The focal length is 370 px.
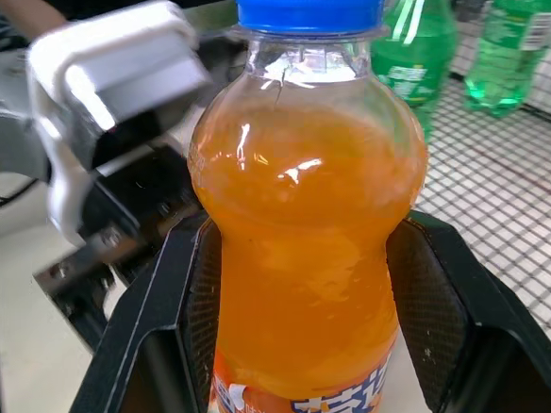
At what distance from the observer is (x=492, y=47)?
342 mm

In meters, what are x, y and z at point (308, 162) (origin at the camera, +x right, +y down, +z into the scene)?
(0.007, -0.009, 0.075)

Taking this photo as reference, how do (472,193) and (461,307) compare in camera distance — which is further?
(472,193)

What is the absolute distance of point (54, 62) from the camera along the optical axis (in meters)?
0.095

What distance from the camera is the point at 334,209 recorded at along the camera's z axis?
0.076 m

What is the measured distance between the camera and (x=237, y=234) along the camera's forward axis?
0.272 ft

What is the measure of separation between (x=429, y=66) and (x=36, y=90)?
0.789ft

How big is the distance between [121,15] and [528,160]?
1.168 feet

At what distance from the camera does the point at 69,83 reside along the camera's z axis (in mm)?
97

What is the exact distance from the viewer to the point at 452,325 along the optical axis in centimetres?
6.4

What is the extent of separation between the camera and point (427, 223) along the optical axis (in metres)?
0.085

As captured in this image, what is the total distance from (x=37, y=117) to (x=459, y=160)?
32.7 cm

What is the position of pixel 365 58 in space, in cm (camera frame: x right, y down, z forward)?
(1.9, -3.1, 7.8)

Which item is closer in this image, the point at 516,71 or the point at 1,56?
the point at 1,56

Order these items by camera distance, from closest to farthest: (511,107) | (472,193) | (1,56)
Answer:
(1,56) < (472,193) < (511,107)

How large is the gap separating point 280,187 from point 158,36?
69mm

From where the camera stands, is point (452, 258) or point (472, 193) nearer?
point (452, 258)

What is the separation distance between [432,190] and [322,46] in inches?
10.52

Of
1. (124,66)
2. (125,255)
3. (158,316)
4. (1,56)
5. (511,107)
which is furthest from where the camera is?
(511,107)

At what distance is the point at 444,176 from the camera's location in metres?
0.321

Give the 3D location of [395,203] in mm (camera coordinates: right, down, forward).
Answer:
(26, -1, 80)

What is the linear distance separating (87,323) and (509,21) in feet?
1.296

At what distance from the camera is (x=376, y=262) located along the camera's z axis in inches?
3.61
